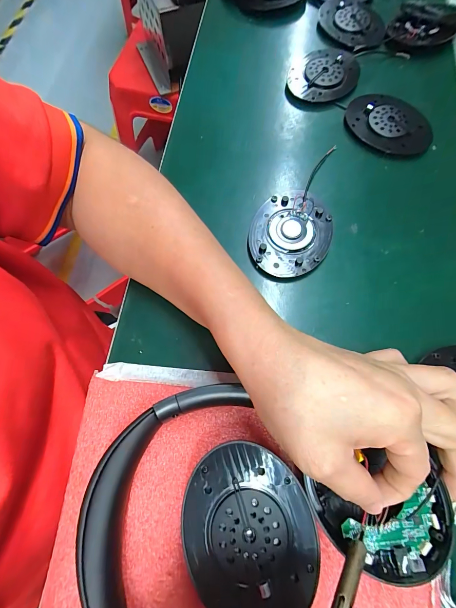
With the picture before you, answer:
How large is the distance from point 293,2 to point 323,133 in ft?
0.68

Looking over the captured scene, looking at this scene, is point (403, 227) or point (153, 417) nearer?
point (153, 417)

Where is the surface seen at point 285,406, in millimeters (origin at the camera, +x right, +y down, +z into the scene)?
(28, 50, 142)

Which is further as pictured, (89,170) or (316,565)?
(89,170)

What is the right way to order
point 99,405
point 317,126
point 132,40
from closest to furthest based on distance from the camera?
1. point 99,405
2. point 317,126
3. point 132,40

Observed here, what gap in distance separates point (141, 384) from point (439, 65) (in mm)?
450

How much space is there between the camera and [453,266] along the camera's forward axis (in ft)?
0.80

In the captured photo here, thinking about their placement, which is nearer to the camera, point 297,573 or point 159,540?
point 297,573

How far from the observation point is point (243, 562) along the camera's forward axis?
0.514 ft

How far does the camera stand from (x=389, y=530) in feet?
0.56

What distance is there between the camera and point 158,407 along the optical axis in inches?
7.29

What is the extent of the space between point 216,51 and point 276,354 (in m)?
0.38

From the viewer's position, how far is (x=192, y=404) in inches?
7.47

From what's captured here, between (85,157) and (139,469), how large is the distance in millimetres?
217

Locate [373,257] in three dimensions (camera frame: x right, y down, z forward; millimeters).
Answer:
(124, -40, 251)

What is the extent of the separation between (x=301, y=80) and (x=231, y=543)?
410mm

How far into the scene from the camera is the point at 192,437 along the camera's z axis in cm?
20.3

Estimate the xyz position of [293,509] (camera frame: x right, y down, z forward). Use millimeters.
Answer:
(37, 115, 164)

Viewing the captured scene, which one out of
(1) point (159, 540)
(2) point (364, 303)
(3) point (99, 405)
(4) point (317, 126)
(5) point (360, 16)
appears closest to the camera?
(1) point (159, 540)

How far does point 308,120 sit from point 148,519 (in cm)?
37.3

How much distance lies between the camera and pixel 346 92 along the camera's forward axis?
1.018 feet

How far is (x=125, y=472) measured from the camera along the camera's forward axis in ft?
0.59

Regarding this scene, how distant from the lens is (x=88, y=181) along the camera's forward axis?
203mm
